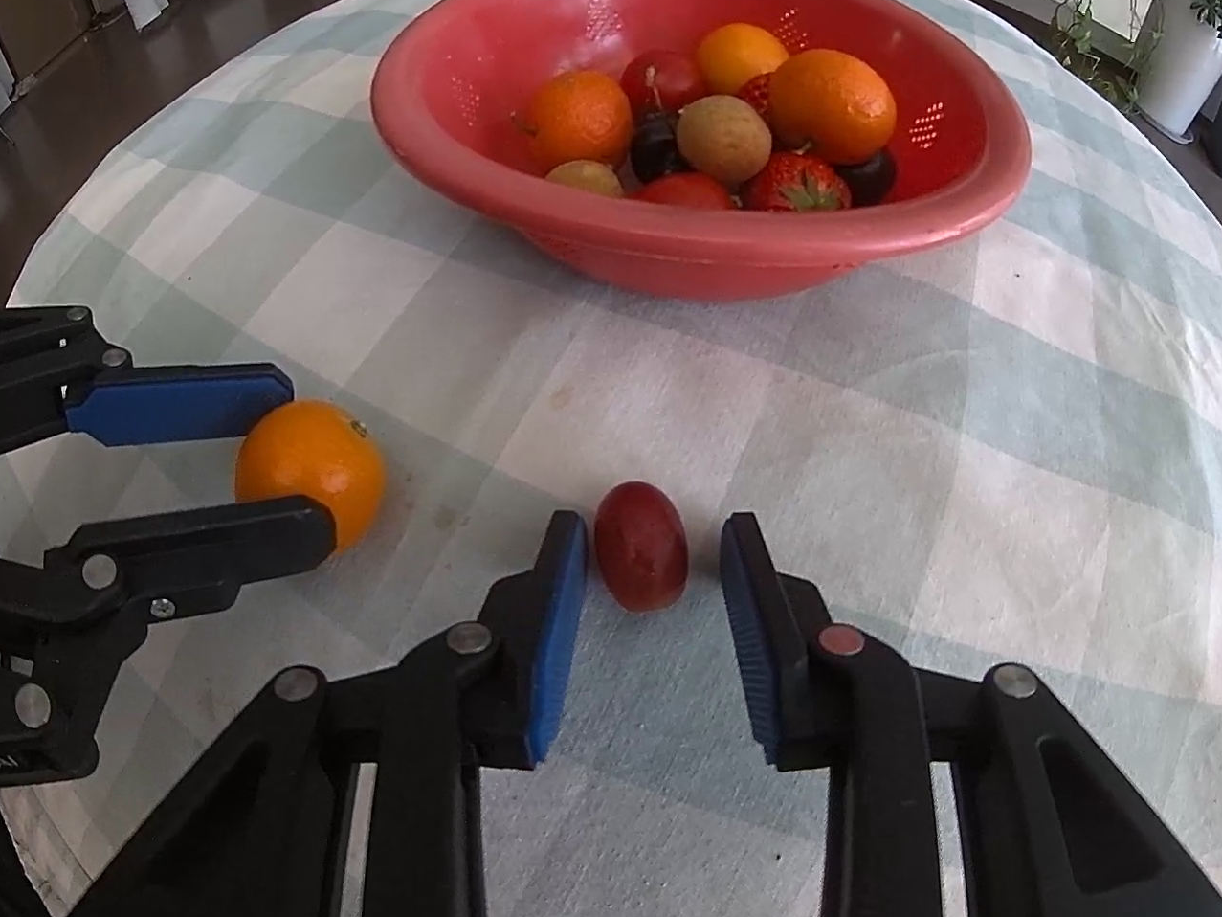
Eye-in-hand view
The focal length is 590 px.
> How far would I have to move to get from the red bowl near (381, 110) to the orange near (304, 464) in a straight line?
roughly 8.9 centimeters
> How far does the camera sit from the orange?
roughly 10.2 centimeters
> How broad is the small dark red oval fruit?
roughly 2.0 centimeters
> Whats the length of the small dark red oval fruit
roughly 2.8 centimeters
